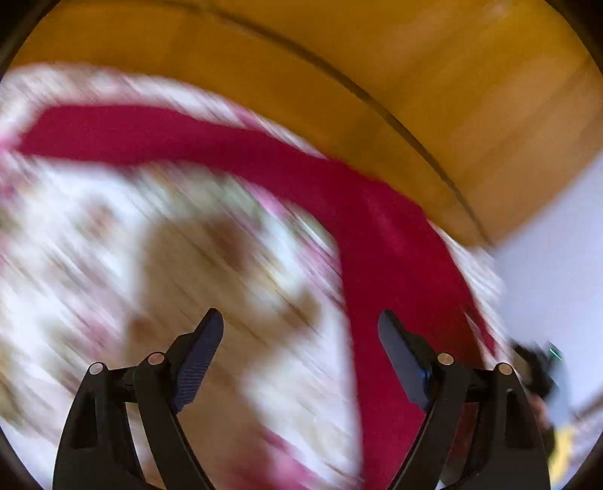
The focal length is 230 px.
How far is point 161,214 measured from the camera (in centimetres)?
15.7

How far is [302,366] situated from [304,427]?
1.90 inches

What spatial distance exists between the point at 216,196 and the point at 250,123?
0.197 metres

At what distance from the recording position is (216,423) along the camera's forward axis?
0.334 feet

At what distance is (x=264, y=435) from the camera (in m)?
0.111

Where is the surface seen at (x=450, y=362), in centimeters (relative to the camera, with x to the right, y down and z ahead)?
(5.6, 4.2, 6.7)

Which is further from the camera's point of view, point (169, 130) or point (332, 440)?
point (169, 130)

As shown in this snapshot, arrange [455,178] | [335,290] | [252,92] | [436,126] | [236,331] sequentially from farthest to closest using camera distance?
[455,178]
[436,126]
[252,92]
[335,290]
[236,331]

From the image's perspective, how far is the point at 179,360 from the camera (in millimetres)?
68

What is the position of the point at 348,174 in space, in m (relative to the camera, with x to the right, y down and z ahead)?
(0.085, -0.138, 0.400)

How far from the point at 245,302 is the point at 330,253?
0.397 feet

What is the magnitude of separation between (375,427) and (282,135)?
0.428 metres

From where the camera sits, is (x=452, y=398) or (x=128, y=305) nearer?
(x=452, y=398)

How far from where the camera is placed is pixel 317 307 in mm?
201

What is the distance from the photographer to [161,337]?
11.4 centimetres

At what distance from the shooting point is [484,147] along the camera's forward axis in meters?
0.448

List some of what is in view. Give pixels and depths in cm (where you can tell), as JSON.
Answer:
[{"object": "tiled floor", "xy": [414, 75], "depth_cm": 32.2}, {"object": "floral cloth", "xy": [94, 234]}, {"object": "crimson garment", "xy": [376, 234], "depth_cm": 33.8}]

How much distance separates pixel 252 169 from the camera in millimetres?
254
